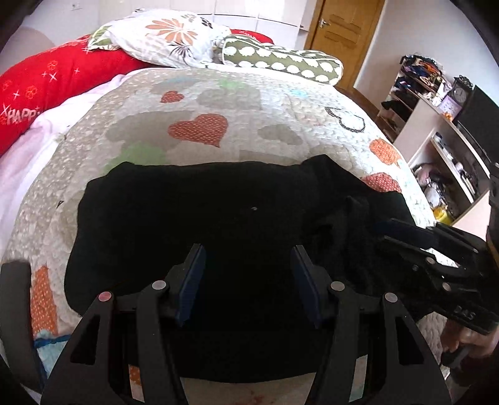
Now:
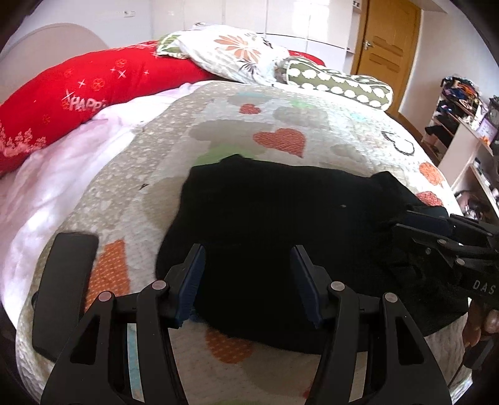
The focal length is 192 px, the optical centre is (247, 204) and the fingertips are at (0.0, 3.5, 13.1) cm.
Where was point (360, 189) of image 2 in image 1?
[280, 183]
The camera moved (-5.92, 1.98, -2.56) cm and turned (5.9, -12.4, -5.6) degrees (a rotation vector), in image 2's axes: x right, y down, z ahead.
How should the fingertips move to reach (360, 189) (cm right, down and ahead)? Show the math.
Same point in image 1: (280, 183)
Lens distortion: too large to triangulate
Depth by eye: about 19.4 cm
Right of the camera: about 13.1 cm
Down from the camera: about -1.7 cm
From the fingertips = (right, down, depth) - fingertips = (13.1, -1.7, 19.4) - (0.0, 3.5, 13.1) = (13.1, -5.2, 6.3) cm
If I closed now, would that point be between the fingertips? no
